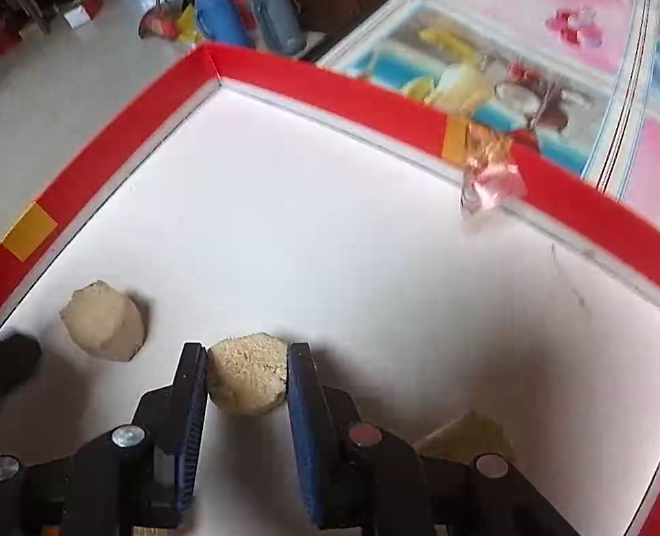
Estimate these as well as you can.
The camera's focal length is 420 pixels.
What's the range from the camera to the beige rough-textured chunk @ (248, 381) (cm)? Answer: It's roughly 12 cm from the lens.
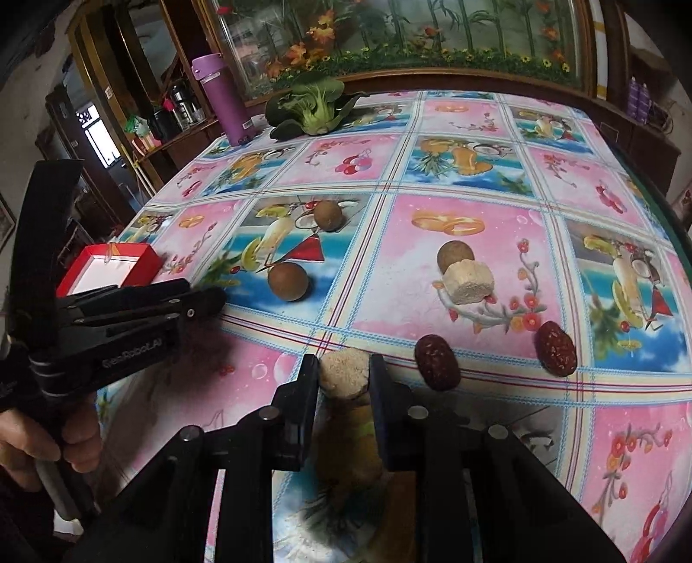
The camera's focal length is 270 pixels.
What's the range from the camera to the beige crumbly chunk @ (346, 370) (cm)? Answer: It's roughly 12 cm from the lens.
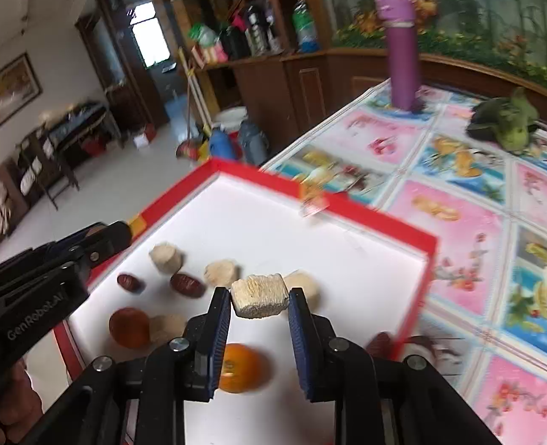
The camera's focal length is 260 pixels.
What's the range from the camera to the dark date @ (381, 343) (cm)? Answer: It's roughly 14 cm from the lens.
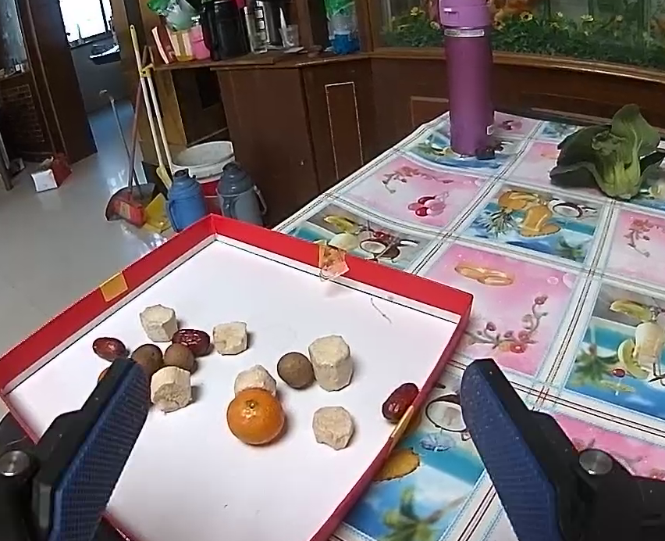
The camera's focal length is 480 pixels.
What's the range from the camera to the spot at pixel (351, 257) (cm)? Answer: It's roughly 38 cm from the lens.
